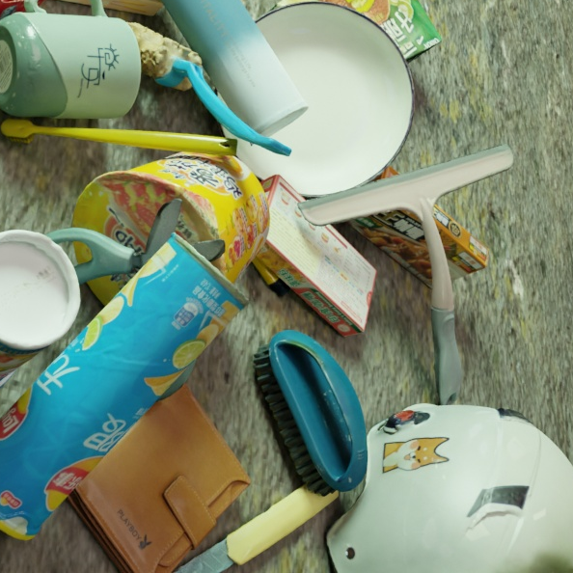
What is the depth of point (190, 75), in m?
0.71
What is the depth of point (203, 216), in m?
0.65
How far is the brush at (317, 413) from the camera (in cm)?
75.1
